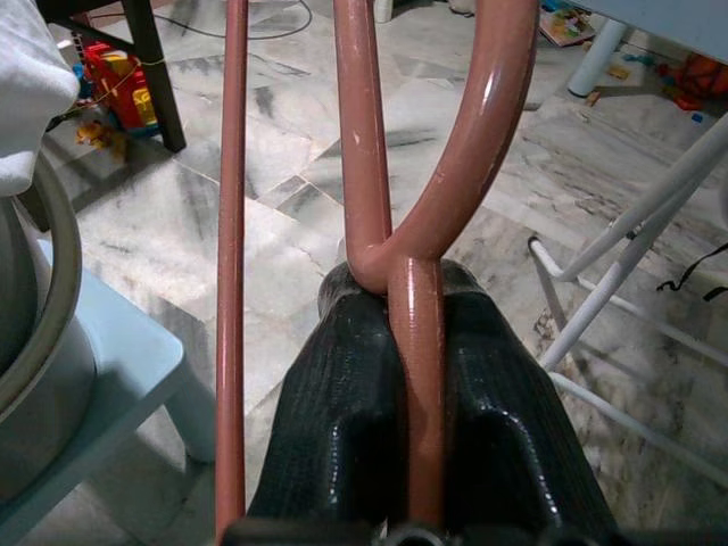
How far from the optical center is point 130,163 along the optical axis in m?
1.08

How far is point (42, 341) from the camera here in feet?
1.03

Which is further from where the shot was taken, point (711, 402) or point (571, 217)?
point (571, 217)

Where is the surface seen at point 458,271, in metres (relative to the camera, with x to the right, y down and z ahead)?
(0.016, 0.001, 0.081)

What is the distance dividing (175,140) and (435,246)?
3.799 ft

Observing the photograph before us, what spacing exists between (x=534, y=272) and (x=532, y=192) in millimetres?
275

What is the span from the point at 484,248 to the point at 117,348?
77.1 centimetres

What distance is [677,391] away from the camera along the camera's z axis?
34.11 inches

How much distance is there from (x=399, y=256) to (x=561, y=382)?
2.387 feet

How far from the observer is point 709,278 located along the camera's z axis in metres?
1.07

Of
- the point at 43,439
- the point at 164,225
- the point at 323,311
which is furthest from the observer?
the point at 164,225

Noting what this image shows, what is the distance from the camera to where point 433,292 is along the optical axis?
0.221 ft

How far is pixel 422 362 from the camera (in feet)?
0.21

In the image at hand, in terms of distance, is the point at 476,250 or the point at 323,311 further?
the point at 476,250

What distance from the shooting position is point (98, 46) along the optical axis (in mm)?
995

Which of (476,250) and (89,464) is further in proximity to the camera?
(476,250)

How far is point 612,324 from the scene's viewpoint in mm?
940

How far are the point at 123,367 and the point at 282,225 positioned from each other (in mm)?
569

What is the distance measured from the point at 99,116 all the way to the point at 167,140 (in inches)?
8.28

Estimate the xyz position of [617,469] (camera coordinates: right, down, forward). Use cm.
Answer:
(41.9, 33.5, 76.9)

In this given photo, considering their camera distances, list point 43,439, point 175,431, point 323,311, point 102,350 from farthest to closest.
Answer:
point 175,431 → point 102,350 → point 43,439 → point 323,311

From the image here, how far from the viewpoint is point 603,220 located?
1152mm

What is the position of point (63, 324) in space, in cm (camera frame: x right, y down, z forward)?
(-21.6, 4.1, 33.1)
